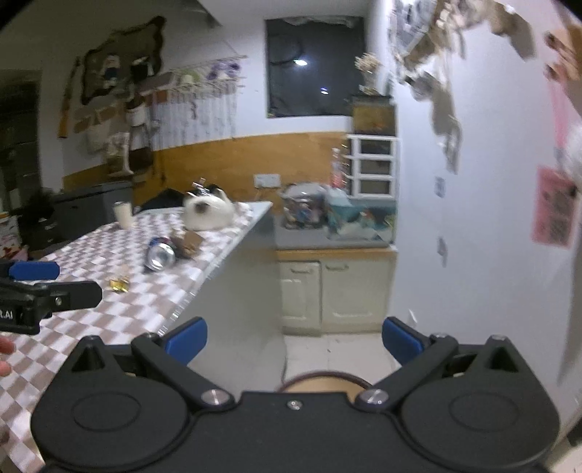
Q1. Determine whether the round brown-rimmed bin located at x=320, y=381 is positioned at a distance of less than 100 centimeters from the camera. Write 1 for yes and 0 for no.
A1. 1

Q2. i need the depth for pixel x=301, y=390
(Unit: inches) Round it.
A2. 22 inches

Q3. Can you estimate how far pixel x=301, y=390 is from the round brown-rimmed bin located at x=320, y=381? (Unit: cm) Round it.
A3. 5 centimeters

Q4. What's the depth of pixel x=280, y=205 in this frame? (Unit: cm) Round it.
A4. 175 centimeters

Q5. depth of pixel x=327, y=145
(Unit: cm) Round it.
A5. 162 centimeters

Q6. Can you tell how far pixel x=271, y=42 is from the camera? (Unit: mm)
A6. 1433 millimeters

